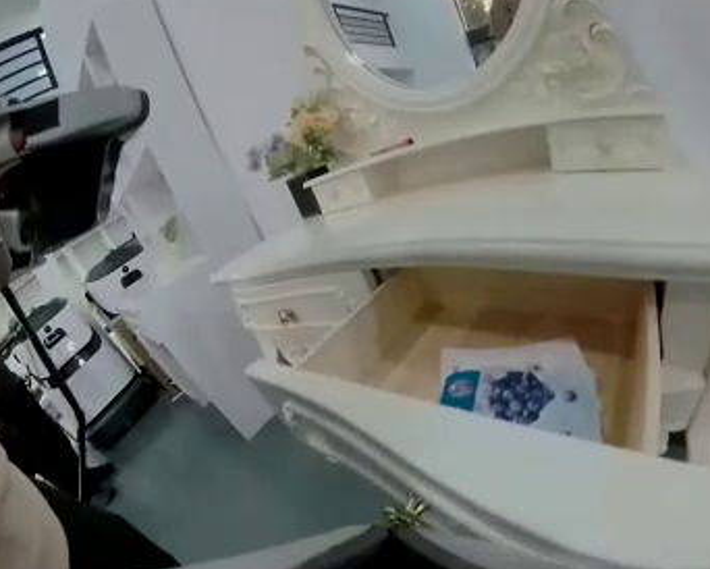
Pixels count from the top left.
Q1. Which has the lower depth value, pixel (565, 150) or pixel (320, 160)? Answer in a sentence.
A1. Comparing pixel (565, 150) and pixel (320, 160), the smaller distance from the camera belongs to pixel (565, 150).

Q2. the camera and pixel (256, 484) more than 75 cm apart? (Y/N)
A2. Y

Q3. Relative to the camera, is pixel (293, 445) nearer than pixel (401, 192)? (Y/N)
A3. N

